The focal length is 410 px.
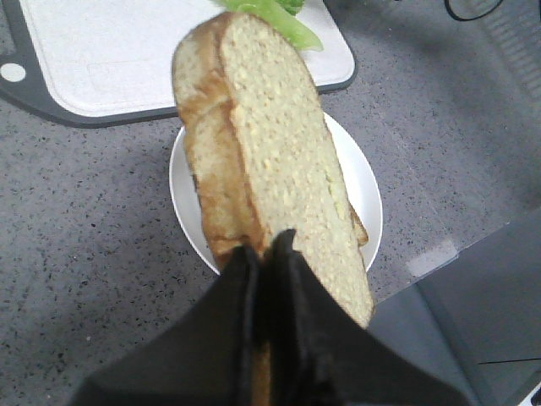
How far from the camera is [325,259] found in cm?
15.4

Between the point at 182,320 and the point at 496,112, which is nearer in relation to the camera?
the point at 182,320

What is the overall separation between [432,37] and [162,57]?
37.3cm

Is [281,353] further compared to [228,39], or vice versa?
[228,39]

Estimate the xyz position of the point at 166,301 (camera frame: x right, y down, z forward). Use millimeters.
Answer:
(-69, 77, 275)

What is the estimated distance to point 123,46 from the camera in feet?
1.104

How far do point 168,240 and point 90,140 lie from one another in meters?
0.091

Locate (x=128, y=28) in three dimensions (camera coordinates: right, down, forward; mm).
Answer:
(-118, -129, 346)

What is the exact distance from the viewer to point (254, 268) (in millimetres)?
108

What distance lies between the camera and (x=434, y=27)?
562 mm

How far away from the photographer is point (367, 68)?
1.524ft

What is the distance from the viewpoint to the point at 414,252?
1.254ft

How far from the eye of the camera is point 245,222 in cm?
12.0

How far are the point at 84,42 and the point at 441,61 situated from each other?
42.3 cm

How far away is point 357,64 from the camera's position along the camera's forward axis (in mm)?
457

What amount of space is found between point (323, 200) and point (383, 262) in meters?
0.222

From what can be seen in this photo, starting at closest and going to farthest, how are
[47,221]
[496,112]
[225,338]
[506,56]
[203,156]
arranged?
[225,338]
[203,156]
[47,221]
[496,112]
[506,56]

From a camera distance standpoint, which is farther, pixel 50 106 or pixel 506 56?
pixel 506 56

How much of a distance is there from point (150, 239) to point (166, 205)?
28mm

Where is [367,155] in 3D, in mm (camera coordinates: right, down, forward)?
(95, -29, 409)

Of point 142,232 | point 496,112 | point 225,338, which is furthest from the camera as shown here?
point 496,112

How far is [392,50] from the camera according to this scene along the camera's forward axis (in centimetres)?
49.9

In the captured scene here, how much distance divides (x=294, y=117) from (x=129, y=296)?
176 mm
